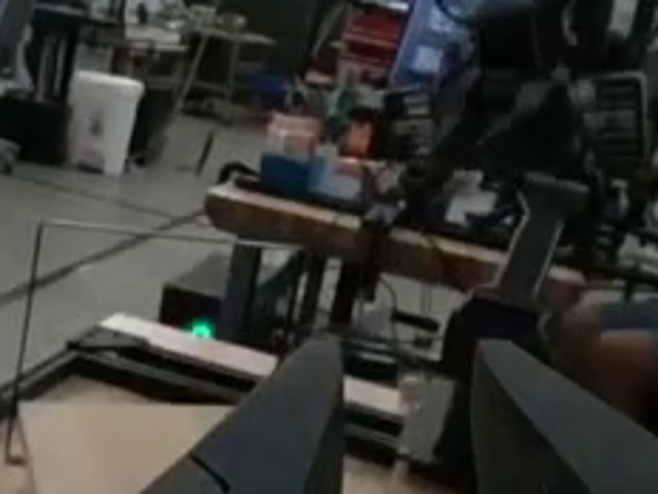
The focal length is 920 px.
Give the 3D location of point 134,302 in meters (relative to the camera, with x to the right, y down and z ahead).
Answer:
(-0.766, 0.216, 3.642)

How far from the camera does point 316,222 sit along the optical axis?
5.996 ft

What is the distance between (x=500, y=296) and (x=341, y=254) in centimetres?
108.0

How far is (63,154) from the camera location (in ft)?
17.316

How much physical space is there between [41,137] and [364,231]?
3.872m

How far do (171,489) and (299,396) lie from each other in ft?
0.067

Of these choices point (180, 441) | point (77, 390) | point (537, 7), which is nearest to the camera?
point (537, 7)

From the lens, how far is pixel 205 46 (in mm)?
5397

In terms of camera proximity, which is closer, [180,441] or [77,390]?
[180,441]

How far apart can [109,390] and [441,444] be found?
0.295 m

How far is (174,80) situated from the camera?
5.238m

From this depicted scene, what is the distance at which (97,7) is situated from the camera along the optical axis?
17.439 ft

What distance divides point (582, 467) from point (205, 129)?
5.600 m

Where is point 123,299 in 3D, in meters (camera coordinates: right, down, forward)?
(-0.814, 0.206, 3.654)

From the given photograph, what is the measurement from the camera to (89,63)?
5.340 m

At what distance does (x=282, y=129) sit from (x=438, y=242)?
1.568 feet

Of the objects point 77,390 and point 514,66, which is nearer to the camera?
point 514,66

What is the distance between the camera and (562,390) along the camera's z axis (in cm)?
9.0

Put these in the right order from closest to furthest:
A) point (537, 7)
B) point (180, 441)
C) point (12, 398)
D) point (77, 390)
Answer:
point (537, 7) → point (180, 441) → point (12, 398) → point (77, 390)

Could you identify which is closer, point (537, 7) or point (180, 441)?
point (537, 7)

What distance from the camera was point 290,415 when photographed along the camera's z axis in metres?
0.083

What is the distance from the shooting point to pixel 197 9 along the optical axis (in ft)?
17.350

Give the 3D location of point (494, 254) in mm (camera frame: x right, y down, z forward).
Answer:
(323, 13, 1794)
